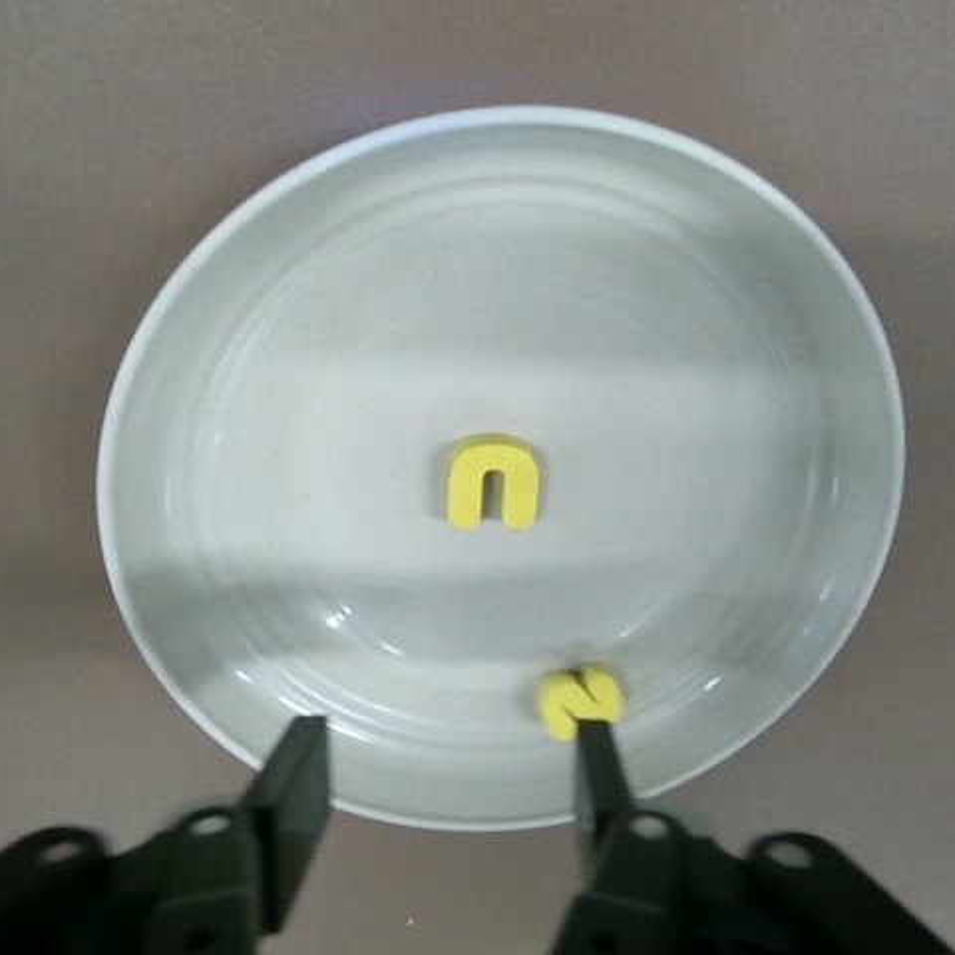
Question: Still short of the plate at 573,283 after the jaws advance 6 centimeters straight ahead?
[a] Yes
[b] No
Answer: b

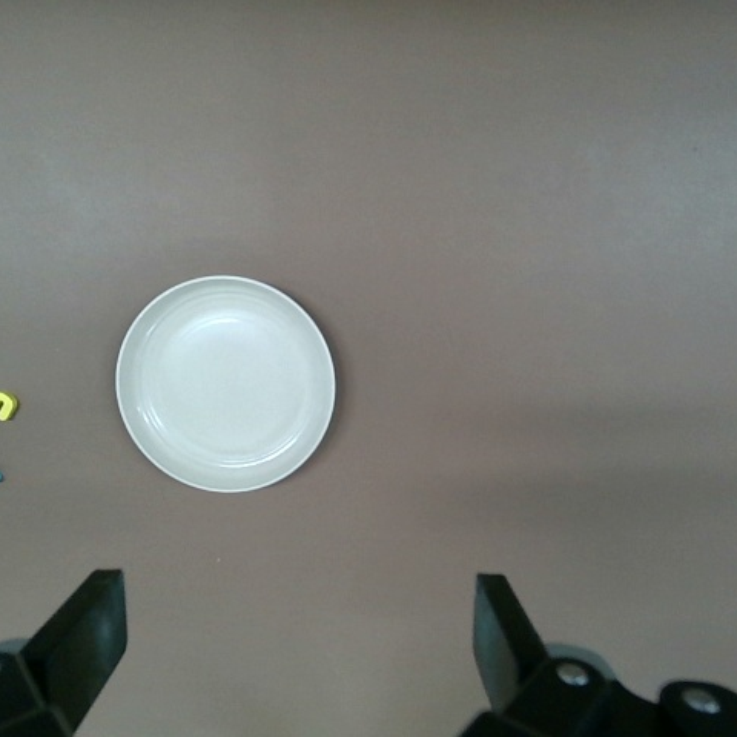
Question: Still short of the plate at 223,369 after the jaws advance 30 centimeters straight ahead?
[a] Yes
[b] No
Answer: a

